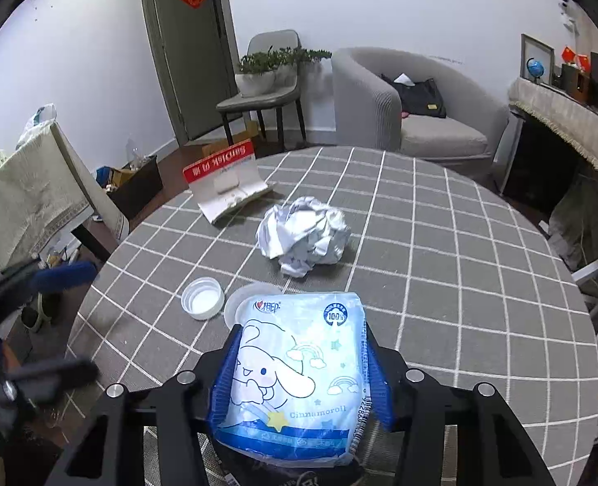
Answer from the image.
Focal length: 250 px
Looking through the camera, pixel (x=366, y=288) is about 7in away.
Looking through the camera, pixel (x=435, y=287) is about 6in away.
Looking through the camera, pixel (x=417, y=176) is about 11in away.
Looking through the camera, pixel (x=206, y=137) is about 87in away.
